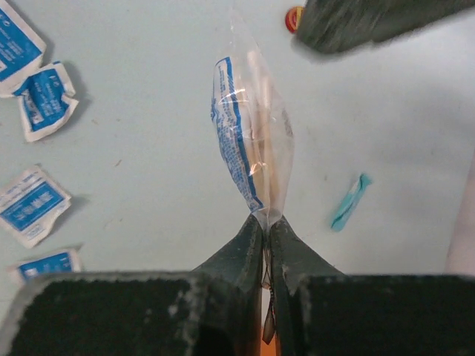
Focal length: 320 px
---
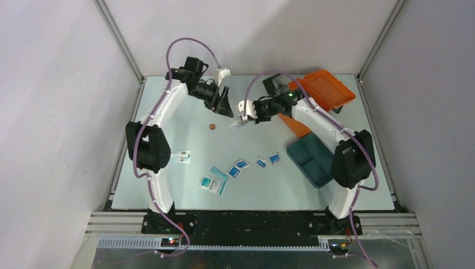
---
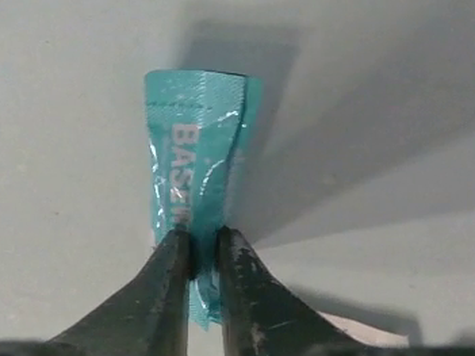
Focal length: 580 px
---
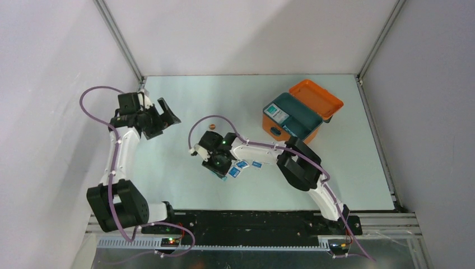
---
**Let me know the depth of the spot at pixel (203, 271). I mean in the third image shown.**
14.6 cm

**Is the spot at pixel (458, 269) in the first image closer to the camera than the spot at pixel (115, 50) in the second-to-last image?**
No

